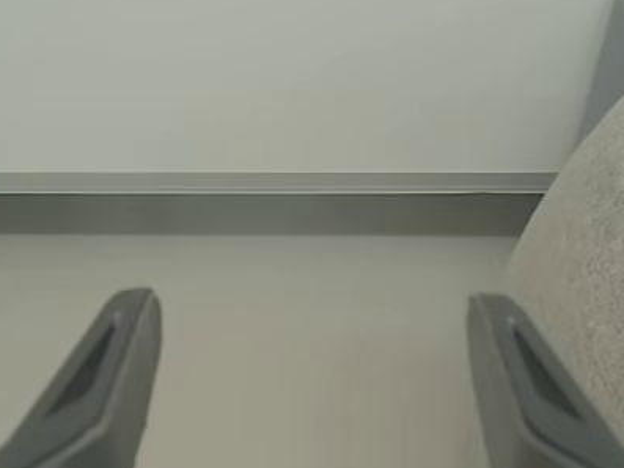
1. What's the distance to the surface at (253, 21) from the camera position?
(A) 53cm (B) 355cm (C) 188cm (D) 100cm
A
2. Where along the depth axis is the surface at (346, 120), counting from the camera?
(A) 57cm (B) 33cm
A
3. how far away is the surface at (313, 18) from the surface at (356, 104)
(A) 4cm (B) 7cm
B
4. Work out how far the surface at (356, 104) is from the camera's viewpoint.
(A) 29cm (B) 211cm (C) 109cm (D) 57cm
D
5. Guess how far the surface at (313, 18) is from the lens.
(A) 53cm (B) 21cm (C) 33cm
A
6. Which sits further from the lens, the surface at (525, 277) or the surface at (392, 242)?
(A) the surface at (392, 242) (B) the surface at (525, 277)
A
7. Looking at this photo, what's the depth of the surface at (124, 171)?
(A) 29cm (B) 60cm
B
